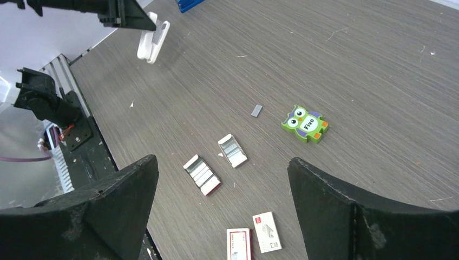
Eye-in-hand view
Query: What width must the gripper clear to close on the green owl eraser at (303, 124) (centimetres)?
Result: 6.7
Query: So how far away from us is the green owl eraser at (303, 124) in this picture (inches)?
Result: 16.0
